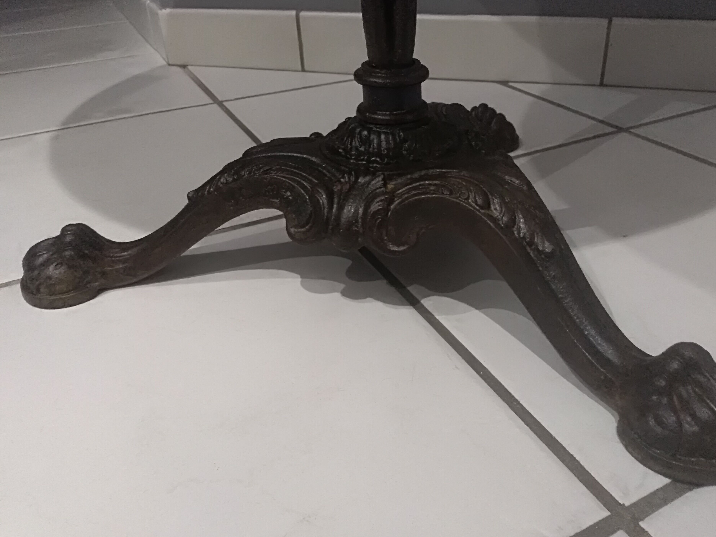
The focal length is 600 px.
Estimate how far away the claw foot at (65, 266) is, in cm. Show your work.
Opposite edges: (69, 224), (68, 307)
Physical size: about 5.6 cm
Size in the image = sqrt((69 - 68)^2 + (307 - 224)^2) = 83 px
Depth = focal length * physical size / size in the image = 600 * 5.6 / 83 = 40.5 cm
